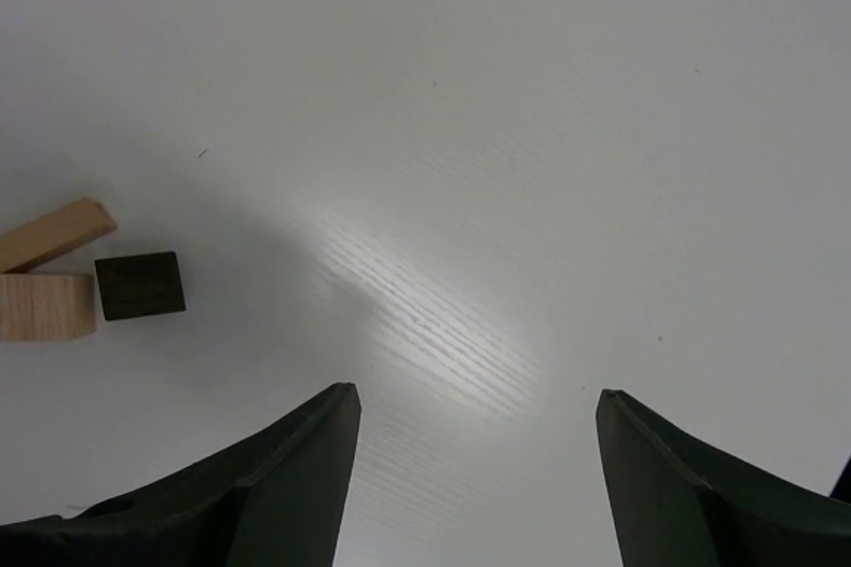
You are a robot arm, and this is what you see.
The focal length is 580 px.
Question: Distance the end effector must still advance to come level with the dark cube at (139, 285)?
Answer: Around 11.1 centimeters

Question: left/right distance from the fingertips to the tan cube at (45, 307)
Answer: Left by 19.0 centimeters

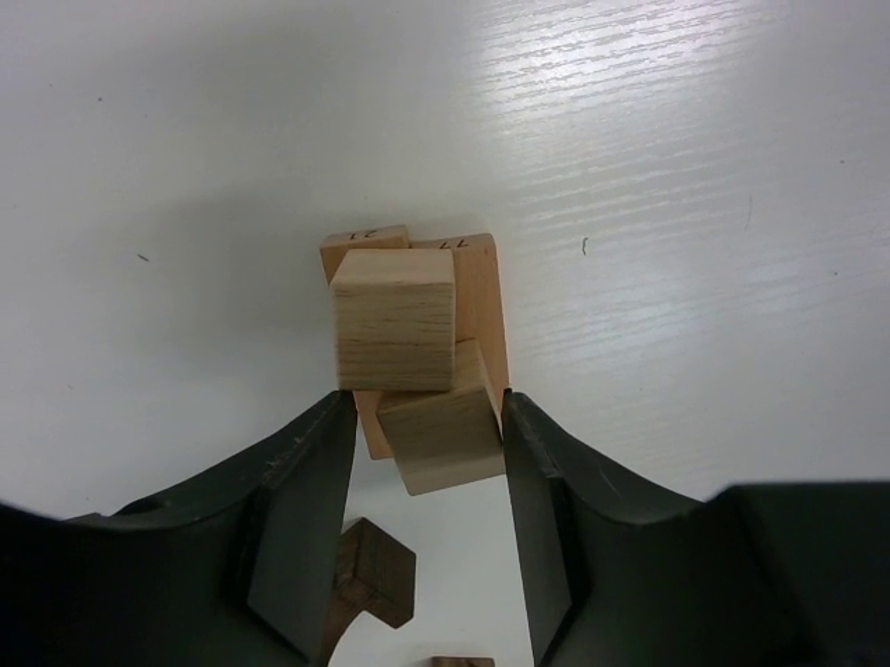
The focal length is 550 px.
Question: left/right distance from the fingertips to the tan cube at (394, 295)
Answer: Left by 0.6 centimeters

